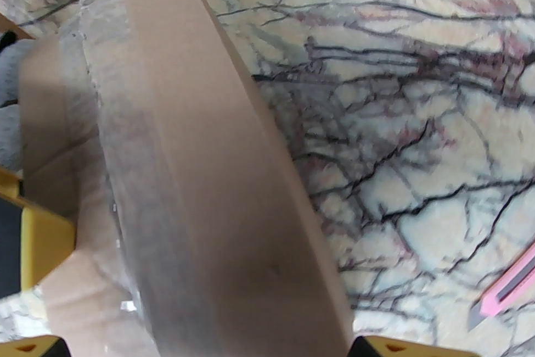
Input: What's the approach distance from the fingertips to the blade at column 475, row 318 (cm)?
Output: 6.6 centimeters.
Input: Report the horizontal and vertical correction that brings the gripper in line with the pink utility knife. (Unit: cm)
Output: About 22.7 centimeters right and 11.8 centimeters down.
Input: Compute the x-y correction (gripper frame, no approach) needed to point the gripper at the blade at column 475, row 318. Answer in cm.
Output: It's 20.9 centimeters right and 13.2 centimeters down in the gripper's frame.
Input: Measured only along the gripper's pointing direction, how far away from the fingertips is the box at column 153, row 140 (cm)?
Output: I'd say 8.3 centimeters.
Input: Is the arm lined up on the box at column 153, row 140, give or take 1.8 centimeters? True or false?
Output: false
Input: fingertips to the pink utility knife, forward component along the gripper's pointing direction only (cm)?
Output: Around 6.8 centimeters forward.
